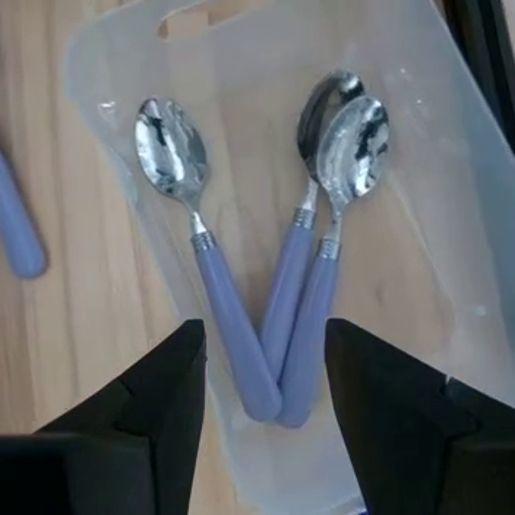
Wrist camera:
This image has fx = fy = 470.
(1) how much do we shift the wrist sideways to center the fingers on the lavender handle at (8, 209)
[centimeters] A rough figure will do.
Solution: 12 cm to the left
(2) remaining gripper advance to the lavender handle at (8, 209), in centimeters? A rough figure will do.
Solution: Roughly 14 cm
